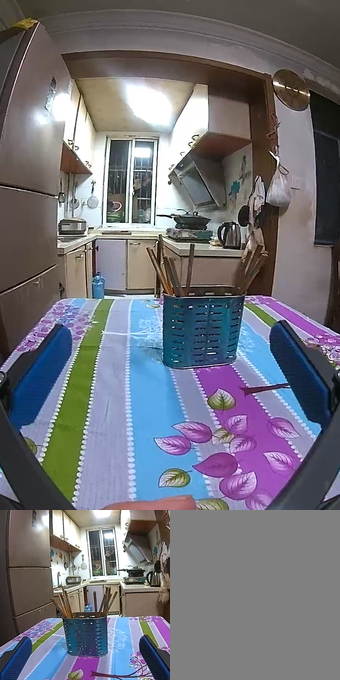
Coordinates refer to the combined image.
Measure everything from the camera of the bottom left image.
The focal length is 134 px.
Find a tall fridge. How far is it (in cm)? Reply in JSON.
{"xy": [25, 554], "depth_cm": 93.4}
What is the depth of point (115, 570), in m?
3.50
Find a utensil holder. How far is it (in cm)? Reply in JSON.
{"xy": [85, 637], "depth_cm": 41.7}
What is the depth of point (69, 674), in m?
0.33
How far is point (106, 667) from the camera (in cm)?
35.2
